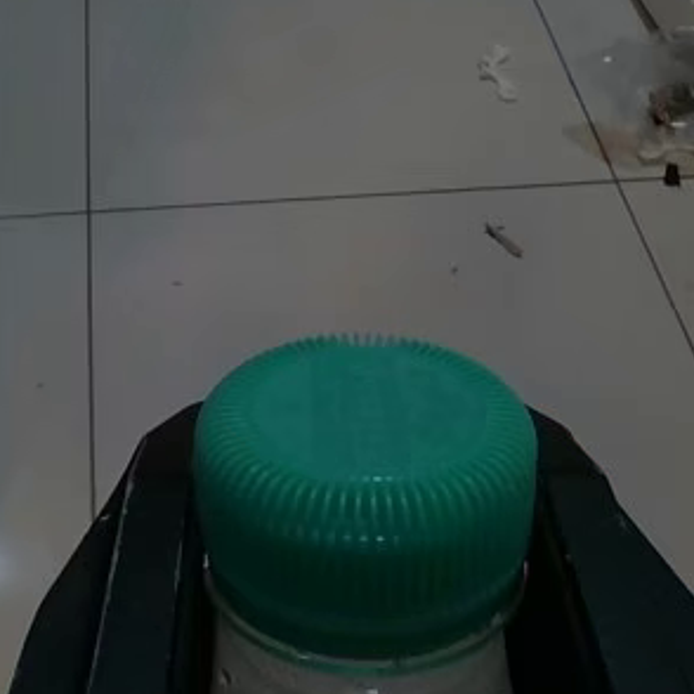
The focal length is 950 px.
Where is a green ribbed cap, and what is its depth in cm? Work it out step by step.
Location: (367, 466)
Endpoints: (197, 498), (532, 498)
Apparent size = 532 − 197 = 335 px
True size ≈ 2.5 cm
Depth = focal length × true size ÷ apparent size = 950 × 2.5 ÷ 335 = 7.1 cm
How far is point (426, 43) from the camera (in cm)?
101.9
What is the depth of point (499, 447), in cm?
6.8
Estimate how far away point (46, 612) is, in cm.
7.2
